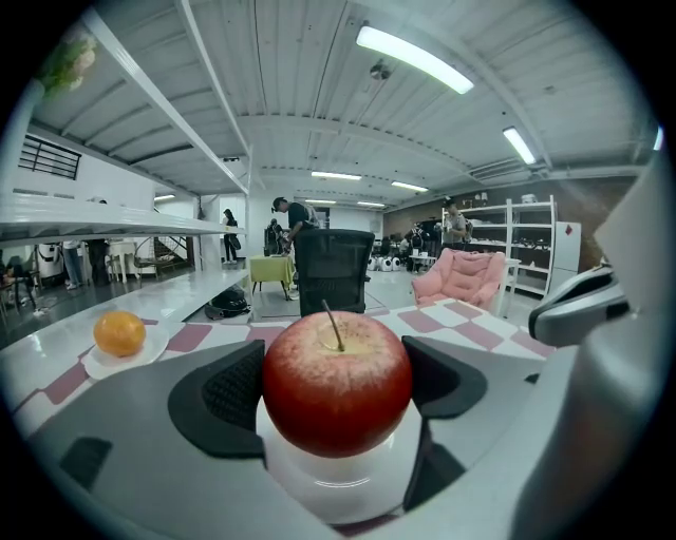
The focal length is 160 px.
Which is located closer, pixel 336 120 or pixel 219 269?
pixel 219 269

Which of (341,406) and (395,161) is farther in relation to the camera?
(395,161)

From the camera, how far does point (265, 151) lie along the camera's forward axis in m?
2.831

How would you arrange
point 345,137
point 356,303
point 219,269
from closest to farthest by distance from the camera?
point 356,303, point 219,269, point 345,137

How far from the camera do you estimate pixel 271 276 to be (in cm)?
212.6

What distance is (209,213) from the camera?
4.609ft

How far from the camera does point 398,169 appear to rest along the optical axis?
370.9cm

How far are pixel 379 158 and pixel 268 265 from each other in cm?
339.0

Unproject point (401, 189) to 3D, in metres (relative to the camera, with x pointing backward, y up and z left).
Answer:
(-4.792, 2.567, -2.150)

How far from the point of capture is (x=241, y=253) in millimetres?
4553

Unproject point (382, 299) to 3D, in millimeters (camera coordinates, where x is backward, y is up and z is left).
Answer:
(-2539, -542, -752)

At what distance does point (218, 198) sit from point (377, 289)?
2.903 metres

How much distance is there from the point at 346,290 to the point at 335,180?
4544 mm

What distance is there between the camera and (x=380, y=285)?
3.354 m

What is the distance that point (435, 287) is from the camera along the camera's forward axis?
133.6 centimetres

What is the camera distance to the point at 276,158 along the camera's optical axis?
3205 mm

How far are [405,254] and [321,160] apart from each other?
3774 millimetres
